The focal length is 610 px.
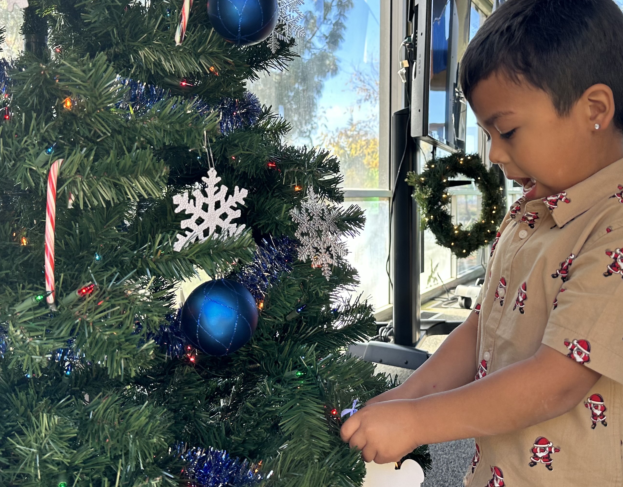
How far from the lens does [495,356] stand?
0.80m

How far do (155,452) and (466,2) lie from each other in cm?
270

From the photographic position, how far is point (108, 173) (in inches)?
20.5

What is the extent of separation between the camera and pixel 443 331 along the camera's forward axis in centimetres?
299

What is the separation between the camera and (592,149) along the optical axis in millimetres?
760

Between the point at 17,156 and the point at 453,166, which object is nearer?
the point at 17,156

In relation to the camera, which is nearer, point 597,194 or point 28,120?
point 28,120

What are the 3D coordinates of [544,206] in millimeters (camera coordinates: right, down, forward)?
(302, -49, 794)

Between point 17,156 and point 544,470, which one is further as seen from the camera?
point 544,470

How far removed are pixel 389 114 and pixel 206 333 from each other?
3.41 meters

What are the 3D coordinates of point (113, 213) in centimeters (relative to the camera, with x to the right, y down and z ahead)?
(-20, -3, 60)

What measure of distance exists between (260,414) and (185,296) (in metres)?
1.16

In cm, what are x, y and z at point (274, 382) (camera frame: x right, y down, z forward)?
(-4, 16, 71)

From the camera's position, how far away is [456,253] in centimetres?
290

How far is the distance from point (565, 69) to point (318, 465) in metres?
0.54

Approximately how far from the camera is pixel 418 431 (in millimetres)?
643

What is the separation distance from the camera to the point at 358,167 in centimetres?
340

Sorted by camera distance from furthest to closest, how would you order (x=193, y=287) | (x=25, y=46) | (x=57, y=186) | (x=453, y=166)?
1. (x=453, y=166)
2. (x=193, y=287)
3. (x=25, y=46)
4. (x=57, y=186)

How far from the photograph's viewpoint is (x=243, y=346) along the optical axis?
0.77 m

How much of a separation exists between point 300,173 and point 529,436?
45cm

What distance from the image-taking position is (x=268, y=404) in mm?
676

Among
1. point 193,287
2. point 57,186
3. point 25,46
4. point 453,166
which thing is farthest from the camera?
point 453,166

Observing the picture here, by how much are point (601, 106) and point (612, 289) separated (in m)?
0.23
